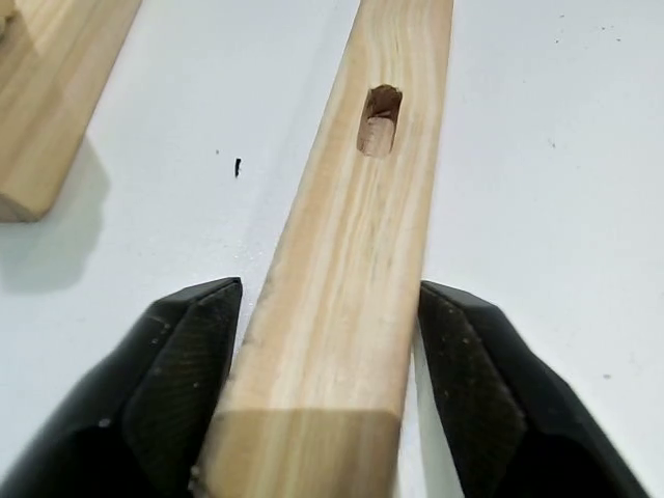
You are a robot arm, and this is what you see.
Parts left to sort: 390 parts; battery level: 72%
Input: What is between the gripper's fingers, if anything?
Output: A long piece of light wood with a slot cut in it is between the fingers.
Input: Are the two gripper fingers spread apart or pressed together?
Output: The two fingers are spread apart.
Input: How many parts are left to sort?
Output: There are 390 parts left to sort.
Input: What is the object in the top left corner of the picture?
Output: It is part of a piece of light-coloured wood.
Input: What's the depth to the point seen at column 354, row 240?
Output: Approx. 8.9 centimetres
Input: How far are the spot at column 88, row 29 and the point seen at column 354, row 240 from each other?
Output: Approx. 14.0 centimetres
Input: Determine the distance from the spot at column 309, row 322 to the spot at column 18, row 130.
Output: Approx. 11.4 centimetres
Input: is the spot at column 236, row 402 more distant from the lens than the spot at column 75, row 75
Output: No
